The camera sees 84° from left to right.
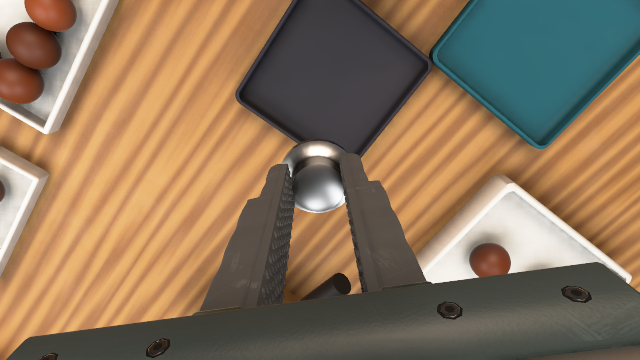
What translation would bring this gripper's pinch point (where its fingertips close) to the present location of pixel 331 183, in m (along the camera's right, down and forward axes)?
(0.008, 0.003, -0.005)

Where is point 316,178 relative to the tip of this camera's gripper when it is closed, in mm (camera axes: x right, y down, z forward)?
(0, 0, -7)

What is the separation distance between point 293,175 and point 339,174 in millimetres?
31

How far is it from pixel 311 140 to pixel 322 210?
0.139 feet

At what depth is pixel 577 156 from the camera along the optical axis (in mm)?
389

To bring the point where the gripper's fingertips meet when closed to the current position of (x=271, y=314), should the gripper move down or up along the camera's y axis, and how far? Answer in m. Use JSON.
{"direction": "down", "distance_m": 0.030}

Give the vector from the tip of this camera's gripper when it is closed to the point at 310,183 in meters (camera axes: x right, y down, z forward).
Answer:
(-0.004, 0.003, -0.006)

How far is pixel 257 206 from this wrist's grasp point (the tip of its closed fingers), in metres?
0.06

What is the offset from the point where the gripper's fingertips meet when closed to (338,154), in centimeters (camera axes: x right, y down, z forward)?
(1.3, -1.4, 0.5)

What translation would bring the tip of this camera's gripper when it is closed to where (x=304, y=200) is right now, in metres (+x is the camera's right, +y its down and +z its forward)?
(-0.007, 0.013, -0.002)

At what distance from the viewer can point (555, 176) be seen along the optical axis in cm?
39.8

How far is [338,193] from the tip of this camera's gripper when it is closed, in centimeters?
1.6

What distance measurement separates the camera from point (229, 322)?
0.07 m

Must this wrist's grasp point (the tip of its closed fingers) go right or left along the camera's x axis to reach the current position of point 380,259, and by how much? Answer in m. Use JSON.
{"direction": "right", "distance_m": 0.020}

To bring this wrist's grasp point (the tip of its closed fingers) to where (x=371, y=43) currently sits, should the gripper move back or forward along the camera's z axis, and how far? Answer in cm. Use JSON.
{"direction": "forward", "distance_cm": 13.2}

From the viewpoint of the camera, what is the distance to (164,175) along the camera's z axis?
1.287ft

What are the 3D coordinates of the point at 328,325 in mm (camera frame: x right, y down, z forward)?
(2, 29, 70)

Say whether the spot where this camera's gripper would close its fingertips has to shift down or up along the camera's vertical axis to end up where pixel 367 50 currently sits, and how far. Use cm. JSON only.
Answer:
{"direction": "up", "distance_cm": 12.4}

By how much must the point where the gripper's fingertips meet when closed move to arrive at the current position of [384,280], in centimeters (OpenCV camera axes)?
(1.9, 2.8, -11.3)

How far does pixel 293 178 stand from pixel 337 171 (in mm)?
26
